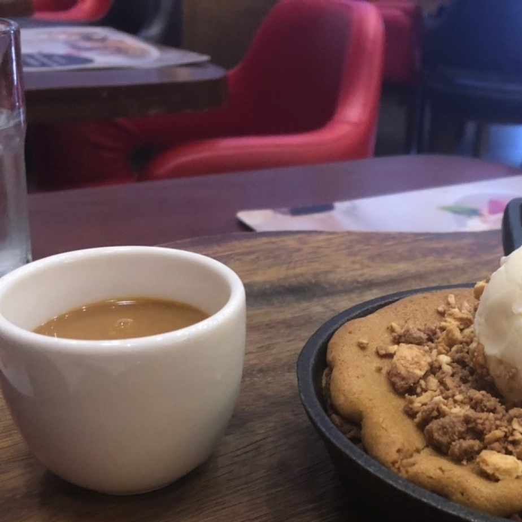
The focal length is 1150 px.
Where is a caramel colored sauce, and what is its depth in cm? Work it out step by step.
Position in the image: (121, 320)
Opposite edges: (33, 330), (207, 314)
Size in the image = sqrt((207 - 33)^2 + (330 - 314)^2) = 175 px
Actual size: about 4.9 cm
Depth = focal length * actual size / size in the image = 1150 * 4.9 / 175 = 32.2 cm
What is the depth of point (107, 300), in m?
0.332
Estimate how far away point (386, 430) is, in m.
0.300
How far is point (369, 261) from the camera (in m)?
0.452
